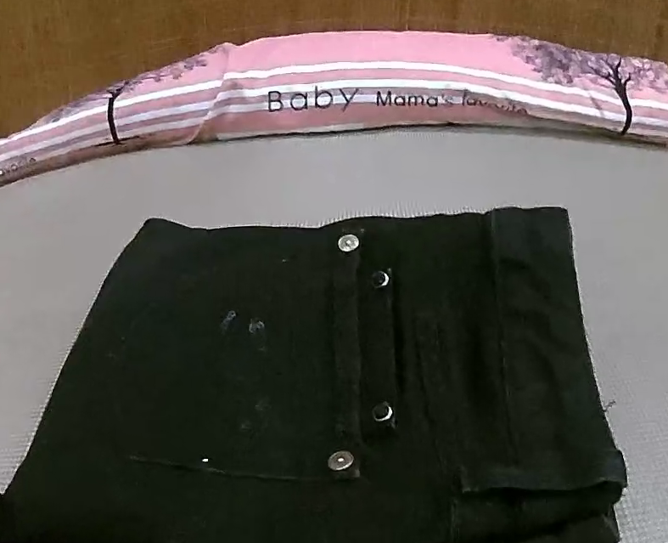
The straight-line distance between the surface at (75, 179) and the surface at (86, 65) is 28.7 centimetres.
The depth of the surface at (214, 325) is 23.8 centimetres.
Measured from the camera, the farther of the surface at (138, 535) and the surface at (75, 179) is the surface at (75, 179).
Looking at the surface at (86, 65) and the surface at (200, 250), the camera sits closer to the surface at (200, 250).
The picture puts the surface at (167, 507) at a depth of 17.6 centimetres.
The camera sees the surface at (647, 530) at a depth of 16.8 centimetres.
